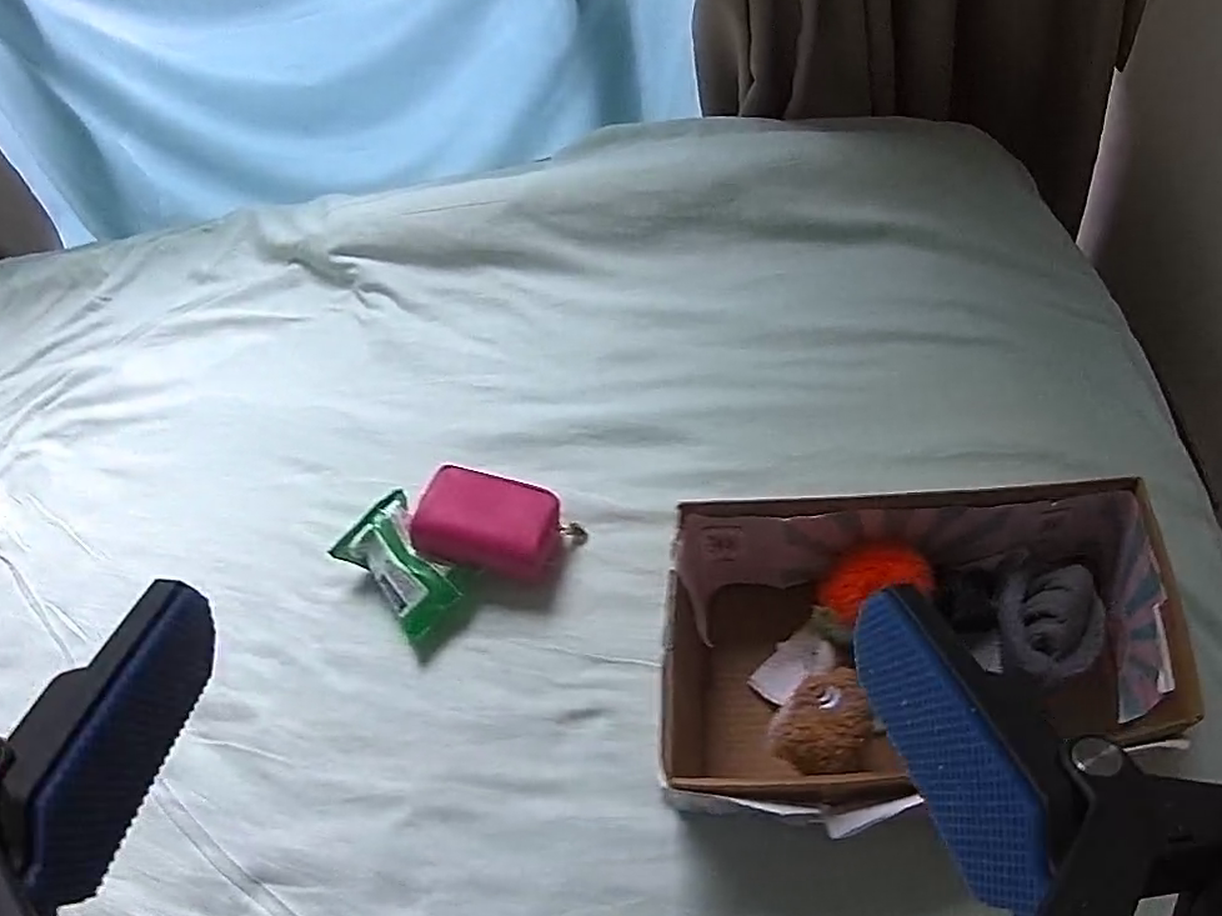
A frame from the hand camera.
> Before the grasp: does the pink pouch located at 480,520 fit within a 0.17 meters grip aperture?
yep
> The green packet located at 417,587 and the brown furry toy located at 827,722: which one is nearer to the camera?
the brown furry toy
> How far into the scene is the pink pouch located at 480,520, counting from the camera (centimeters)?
53 centimeters
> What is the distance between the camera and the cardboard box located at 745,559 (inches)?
18 inches
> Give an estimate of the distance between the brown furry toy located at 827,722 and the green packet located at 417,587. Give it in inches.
12 inches
